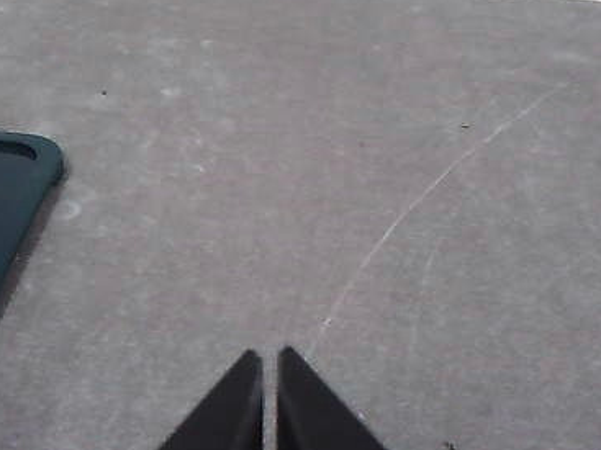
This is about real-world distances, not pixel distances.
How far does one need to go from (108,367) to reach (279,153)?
0.181 m

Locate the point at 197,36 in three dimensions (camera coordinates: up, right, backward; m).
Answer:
(0.139, -0.076, -0.537)

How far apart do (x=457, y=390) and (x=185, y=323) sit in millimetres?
108

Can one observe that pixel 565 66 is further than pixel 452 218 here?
Yes

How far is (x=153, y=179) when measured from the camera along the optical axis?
0.375 m

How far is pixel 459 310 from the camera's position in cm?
32.2

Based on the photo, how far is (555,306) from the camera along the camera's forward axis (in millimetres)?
332

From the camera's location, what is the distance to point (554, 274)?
35.2cm

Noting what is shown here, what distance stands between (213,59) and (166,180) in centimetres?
16.1

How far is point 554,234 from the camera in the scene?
0.380 metres

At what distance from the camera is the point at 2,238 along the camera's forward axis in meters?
0.313

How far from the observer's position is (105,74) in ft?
1.533

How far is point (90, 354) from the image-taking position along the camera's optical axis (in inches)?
10.77

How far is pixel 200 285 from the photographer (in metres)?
0.313

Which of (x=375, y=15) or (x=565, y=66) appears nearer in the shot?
(x=565, y=66)

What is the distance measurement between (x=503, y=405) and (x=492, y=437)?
17 millimetres

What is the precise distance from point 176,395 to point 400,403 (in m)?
0.082

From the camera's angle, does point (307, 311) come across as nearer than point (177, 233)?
Yes

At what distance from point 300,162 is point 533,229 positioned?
0.413 ft

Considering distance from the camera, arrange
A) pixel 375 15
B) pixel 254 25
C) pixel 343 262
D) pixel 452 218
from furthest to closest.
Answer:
pixel 375 15, pixel 254 25, pixel 452 218, pixel 343 262

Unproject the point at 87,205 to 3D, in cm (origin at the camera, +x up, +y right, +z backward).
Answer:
(0.9, -10.2, -34.9)

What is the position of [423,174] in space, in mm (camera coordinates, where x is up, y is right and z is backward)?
(28, 68, -414)

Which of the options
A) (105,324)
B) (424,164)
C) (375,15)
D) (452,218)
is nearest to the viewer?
(105,324)
